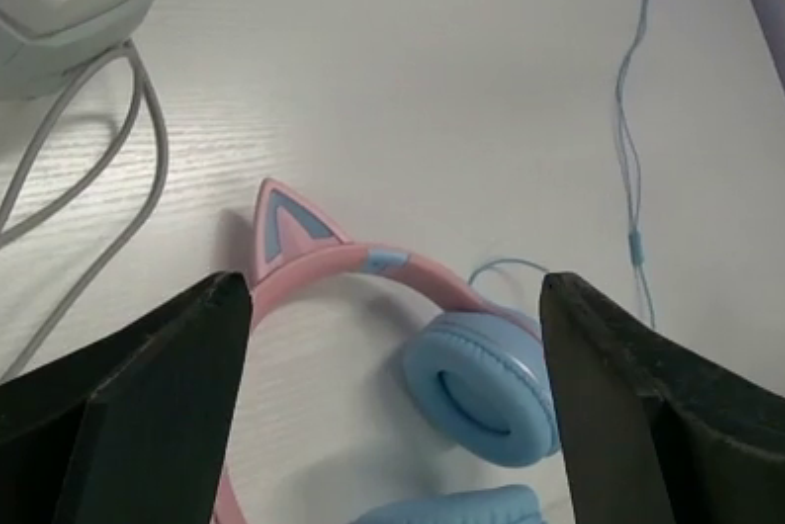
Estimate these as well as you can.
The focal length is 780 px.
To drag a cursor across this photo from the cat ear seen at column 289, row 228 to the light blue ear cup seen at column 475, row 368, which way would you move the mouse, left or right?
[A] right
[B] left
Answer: A
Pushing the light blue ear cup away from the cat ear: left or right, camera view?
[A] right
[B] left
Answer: A
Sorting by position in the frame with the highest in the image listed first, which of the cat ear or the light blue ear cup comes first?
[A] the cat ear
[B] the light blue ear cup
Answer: A
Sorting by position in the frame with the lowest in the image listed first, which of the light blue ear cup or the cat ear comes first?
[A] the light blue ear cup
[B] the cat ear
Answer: A
